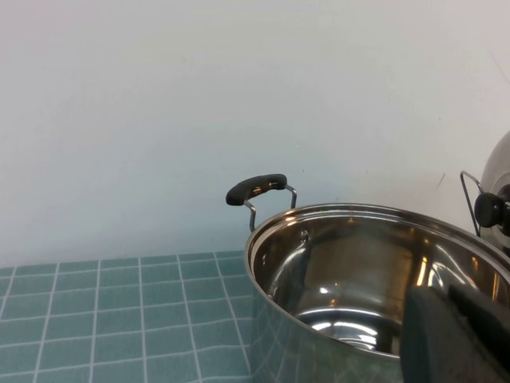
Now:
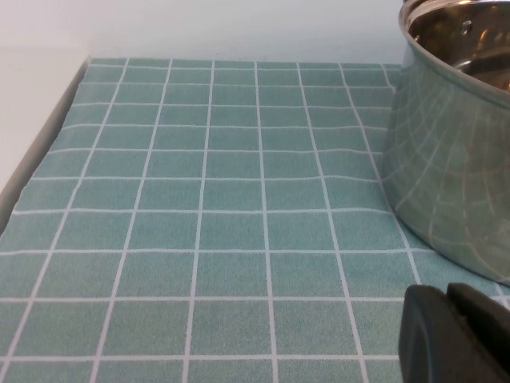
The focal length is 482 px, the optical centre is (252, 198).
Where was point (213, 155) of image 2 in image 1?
[99, 369]
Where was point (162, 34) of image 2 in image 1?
[49, 241]
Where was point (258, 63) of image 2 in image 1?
[141, 259]
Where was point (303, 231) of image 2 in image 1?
out of view
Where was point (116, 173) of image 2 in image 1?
out of view
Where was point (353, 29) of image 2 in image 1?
[222, 224]
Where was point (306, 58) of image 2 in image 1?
[185, 249]
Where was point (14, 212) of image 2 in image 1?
out of view
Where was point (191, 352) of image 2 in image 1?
out of view
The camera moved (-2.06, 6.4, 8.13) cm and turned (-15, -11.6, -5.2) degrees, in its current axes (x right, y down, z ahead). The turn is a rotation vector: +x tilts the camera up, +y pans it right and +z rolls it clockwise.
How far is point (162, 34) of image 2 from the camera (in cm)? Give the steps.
Same point in image 1: (49, 241)
Lens distortion: small
Without the rotation = (49, 241) rotated by (15, 11.6, 5.2) degrees = (157, 101)
Parallax in y = 101 - 34 = 67 px
Pixels from centre = 101 - 198 = -97 px
Depth = (focal length * move down - pixels from centre * move ahead) / parallax = (482 * 6.4 - (-97) * 8.13) / 67 = (3084.8 - (-788.61)) / 67 = 3873.41 / 67 = 57.8 cm
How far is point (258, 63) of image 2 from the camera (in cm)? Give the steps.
Same point in image 1: (141, 259)
Lens distortion: small
Without the rotation = (141, 259) rotated by (15, 11.6, 5.2) degrees = (241, 126)
Parallax in y = 126 - 63 = 63 px
Pixels from centre = 126 - 198 = -72 px
Depth = (focal length * move down - pixels from centre * move ahead) / parallax = (482 * 6.4 - (-72) * 8.13) / 63 = (3084.8 - (-585.36)) / 63 = 3670.16 / 63 = 58.3 cm
